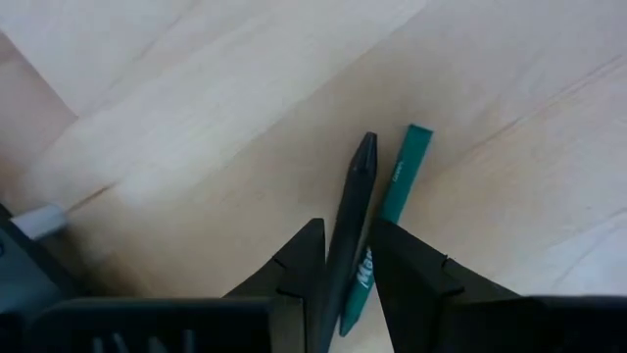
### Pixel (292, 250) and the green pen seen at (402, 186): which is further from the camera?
green pen seen at (402, 186)

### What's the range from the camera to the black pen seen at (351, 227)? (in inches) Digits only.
4.4

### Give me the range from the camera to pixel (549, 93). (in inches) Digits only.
3.9

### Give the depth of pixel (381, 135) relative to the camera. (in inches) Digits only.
4.3

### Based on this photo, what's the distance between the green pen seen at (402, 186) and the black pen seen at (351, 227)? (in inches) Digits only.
0.9

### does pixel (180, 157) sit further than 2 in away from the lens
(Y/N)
Y

